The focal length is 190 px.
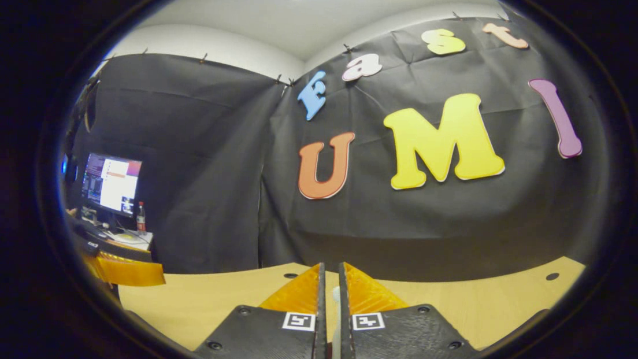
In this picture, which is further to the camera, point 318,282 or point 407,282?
point 407,282

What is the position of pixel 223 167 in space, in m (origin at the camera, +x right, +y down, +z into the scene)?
(-0.570, -0.083, 1.008)

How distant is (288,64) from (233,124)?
132.6cm

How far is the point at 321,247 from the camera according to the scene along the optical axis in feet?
2.259

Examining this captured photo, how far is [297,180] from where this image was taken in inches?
35.82

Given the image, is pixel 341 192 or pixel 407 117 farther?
pixel 341 192

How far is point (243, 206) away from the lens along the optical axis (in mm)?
1025

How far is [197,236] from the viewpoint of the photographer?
786 mm

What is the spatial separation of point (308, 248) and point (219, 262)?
0.539 m

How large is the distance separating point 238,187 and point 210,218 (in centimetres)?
27.7

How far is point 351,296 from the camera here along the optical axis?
89 millimetres

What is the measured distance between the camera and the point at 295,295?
92 millimetres

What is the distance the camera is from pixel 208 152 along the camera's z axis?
3.174 ft

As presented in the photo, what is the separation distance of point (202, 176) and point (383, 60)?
3.891ft

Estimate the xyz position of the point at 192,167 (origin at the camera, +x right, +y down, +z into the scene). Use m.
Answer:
(-0.737, -0.082, 0.897)

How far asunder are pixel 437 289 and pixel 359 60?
121.2 centimetres

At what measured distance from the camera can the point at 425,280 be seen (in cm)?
40.0

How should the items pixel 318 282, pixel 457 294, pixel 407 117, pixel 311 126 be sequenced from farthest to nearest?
1. pixel 311 126
2. pixel 407 117
3. pixel 457 294
4. pixel 318 282

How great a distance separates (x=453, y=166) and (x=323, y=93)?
838mm

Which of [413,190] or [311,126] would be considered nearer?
[413,190]

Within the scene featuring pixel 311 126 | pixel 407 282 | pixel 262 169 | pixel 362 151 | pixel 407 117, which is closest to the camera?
pixel 407 282

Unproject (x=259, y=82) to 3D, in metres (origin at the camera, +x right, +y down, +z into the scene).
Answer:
(-0.506, -0.889, 1.274)

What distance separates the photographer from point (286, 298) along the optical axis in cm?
8.7
